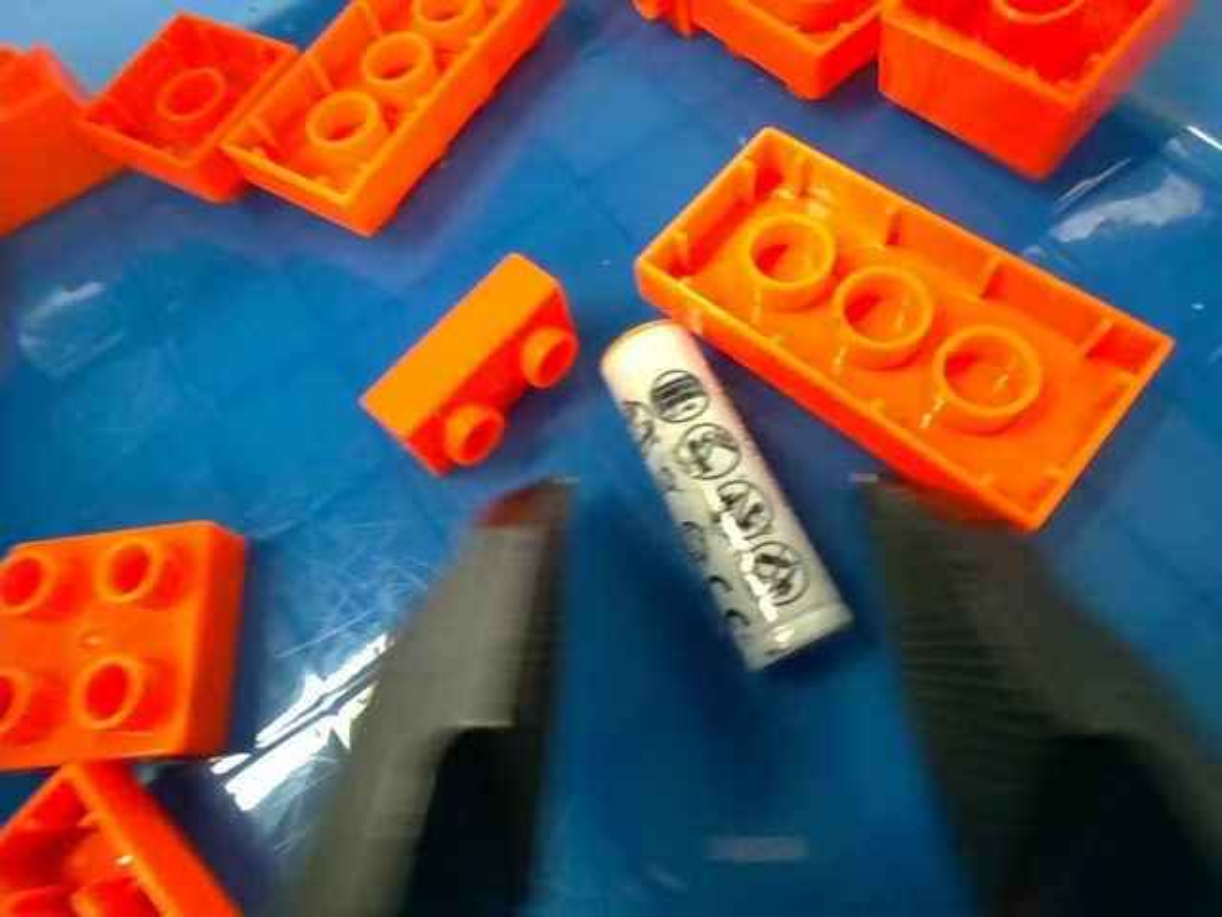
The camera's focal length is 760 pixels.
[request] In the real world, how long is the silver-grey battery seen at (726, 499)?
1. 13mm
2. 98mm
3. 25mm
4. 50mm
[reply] 4.
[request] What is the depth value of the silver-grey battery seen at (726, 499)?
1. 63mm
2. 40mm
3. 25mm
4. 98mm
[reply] 4.
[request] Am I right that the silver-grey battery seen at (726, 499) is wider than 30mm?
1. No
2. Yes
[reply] 1.
